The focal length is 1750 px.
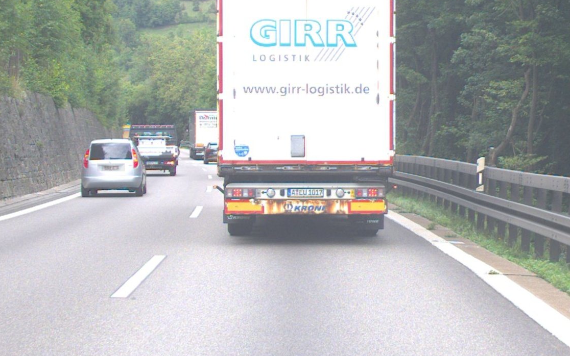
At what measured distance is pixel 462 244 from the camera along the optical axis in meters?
25.8

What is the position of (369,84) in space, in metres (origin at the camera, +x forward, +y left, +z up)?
(24.24, -1.17, 1.28)

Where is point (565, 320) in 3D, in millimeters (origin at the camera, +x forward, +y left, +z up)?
(15538, -2501, -1266)

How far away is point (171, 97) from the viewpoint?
2449 centimetres

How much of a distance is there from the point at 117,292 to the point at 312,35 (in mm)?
7712

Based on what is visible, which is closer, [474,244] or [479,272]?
[479,272]

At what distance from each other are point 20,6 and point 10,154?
3.87 m

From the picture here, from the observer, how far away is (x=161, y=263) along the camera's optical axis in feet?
69.5

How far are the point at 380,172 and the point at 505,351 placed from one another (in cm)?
1119

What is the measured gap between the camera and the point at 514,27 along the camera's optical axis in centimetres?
5565

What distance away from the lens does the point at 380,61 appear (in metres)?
24.2

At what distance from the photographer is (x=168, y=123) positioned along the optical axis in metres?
76.8

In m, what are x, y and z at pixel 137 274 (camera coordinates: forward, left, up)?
(19.56, 1.64, -1.07)

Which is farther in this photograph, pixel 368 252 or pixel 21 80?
pixel 21 80

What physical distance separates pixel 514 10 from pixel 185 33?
30.7 m

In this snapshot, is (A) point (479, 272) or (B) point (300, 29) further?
(B) point (300, 29)

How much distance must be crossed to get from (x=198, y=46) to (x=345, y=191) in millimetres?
2872

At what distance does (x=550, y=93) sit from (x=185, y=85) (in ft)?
83.3

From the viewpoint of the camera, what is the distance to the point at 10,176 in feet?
140

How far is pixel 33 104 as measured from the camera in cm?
5120

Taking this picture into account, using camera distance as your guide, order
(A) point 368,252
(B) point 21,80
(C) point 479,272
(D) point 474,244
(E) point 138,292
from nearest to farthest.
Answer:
(E) point 138,292 < (C) point 479,272 < (A) point 368,252 < (D) point 474,244 < (B) point 21,80

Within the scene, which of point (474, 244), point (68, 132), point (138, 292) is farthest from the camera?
point (68, 132)

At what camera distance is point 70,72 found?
64.2m
